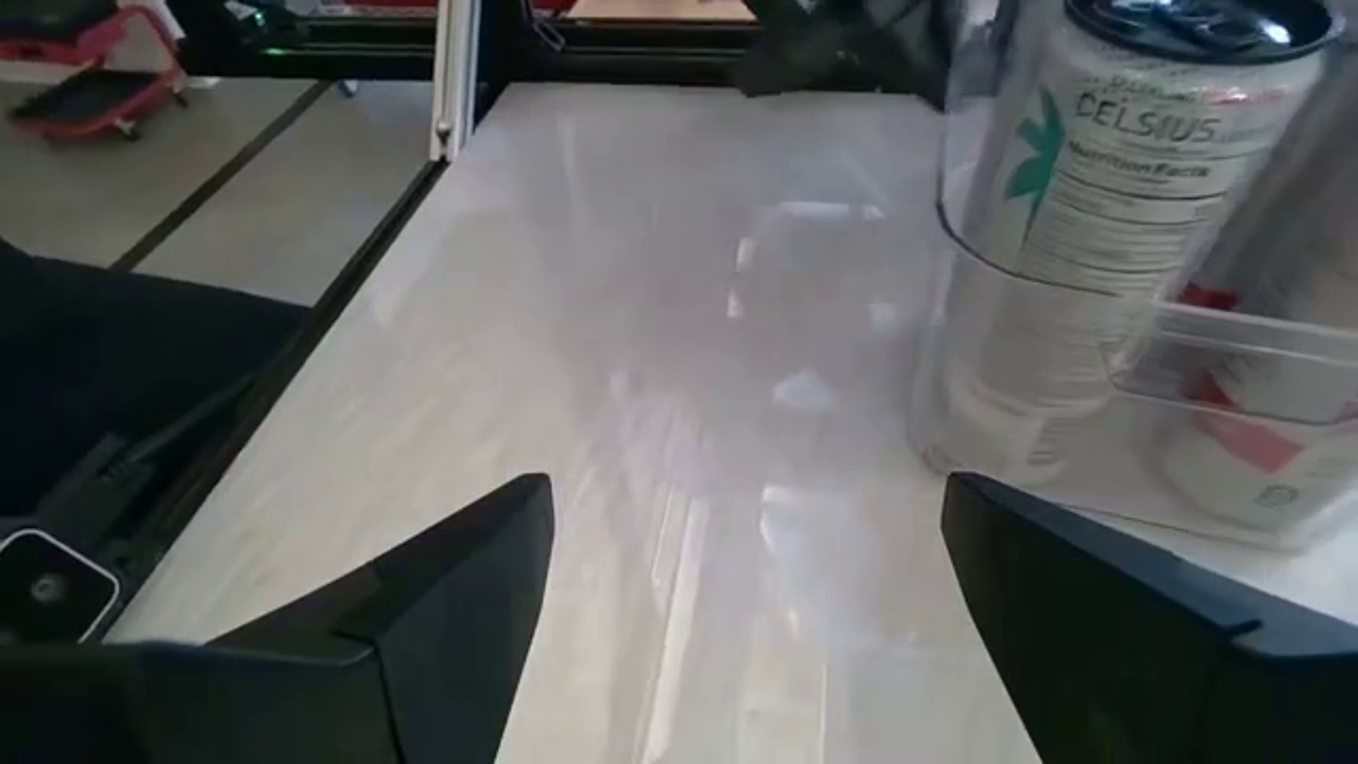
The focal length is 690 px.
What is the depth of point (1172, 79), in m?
0.150
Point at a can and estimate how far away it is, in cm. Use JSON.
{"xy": [1168, 83], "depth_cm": 15.0}
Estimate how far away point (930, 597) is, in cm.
23.3
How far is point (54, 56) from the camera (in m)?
2.031
